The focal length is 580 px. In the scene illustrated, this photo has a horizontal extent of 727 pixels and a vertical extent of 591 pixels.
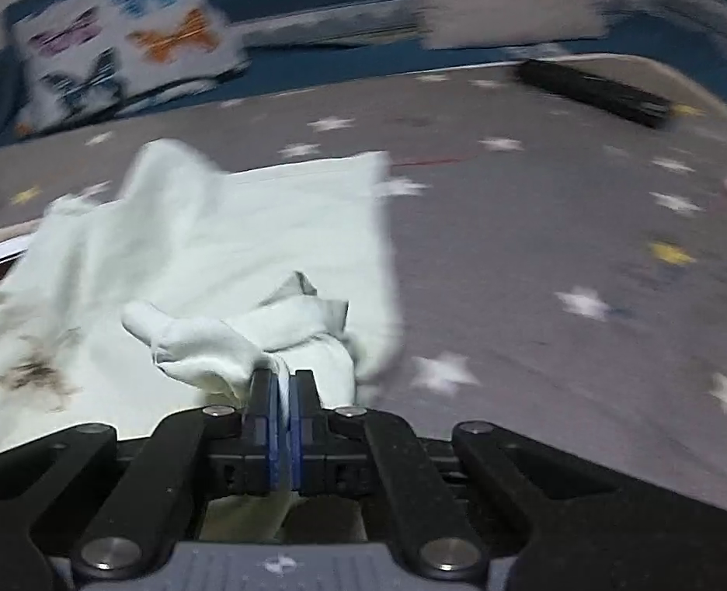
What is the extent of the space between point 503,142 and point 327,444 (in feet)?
1.211

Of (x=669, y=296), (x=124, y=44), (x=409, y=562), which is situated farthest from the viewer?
(x=124, y=44)

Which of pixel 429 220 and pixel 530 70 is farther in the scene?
pixel 530 70

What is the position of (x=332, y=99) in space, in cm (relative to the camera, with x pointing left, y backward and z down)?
(2.7, -51.7, -18.3)

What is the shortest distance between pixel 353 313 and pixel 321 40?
63.57 inches

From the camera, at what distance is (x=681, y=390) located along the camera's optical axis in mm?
238

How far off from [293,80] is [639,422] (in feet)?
4.675

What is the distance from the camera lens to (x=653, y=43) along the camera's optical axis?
146.6cm

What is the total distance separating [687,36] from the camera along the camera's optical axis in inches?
57.81

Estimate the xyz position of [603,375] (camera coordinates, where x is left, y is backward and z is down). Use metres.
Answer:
(-0.112, -0.251, 0.038)

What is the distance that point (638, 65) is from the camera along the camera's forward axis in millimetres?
537

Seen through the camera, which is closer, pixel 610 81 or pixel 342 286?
pixel 342 286

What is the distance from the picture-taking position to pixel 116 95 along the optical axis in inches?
54.34

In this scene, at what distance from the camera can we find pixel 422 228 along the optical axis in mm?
349

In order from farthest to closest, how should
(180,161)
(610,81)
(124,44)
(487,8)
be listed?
(487,8) → (124,44) → (610,81) → (180,161)

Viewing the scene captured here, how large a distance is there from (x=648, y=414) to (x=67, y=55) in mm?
1640

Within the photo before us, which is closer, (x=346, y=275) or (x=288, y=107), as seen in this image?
(x=346, y=275)

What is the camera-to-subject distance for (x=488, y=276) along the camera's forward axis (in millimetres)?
310

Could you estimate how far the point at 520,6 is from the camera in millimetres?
1524

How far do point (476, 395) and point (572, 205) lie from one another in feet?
0.549

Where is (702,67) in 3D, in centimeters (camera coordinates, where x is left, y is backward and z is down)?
(-94.6, -128.5, -57.9)

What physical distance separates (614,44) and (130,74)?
140.5 centimetres

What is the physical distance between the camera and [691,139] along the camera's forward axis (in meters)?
0.412
